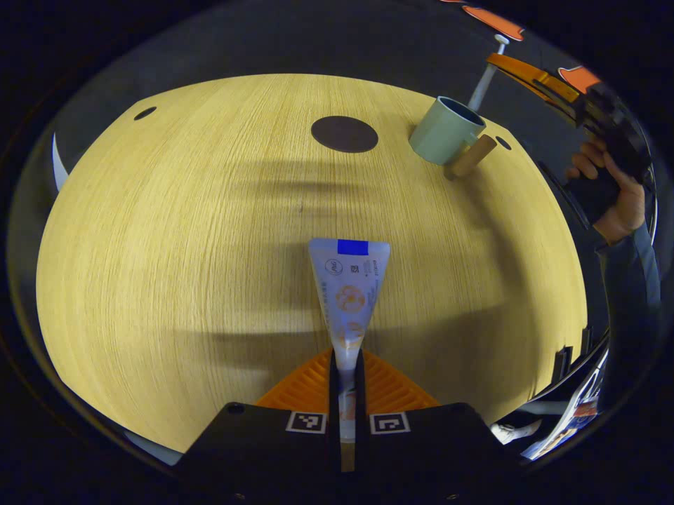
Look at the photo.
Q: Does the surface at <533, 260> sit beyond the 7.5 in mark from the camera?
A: yes
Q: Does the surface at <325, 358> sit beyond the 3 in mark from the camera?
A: yes
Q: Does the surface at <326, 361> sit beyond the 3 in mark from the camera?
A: yes
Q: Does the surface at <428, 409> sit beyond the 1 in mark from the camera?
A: yes
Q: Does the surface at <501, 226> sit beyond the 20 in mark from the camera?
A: no
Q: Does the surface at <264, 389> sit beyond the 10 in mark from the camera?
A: no
